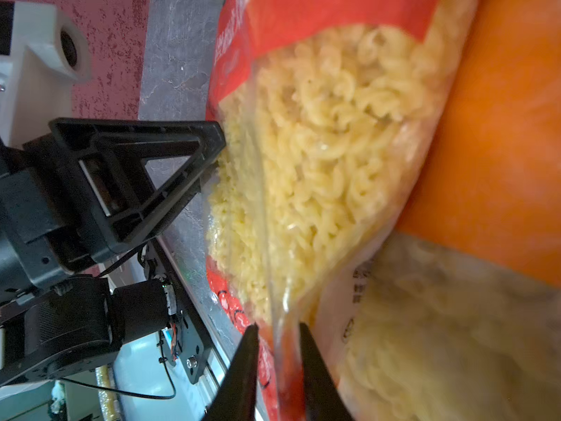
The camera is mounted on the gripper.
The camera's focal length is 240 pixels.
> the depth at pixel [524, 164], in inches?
Approx. 2.5 inches.
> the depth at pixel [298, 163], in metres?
Approx. 0.083 metres.
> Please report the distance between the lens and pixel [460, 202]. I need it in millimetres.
Approx. 77 millimetres.
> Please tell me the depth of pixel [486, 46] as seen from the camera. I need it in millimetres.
Approx. 67 millimetres.
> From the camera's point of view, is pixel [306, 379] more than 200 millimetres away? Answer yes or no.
No.
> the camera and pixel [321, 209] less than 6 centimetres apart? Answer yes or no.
No.
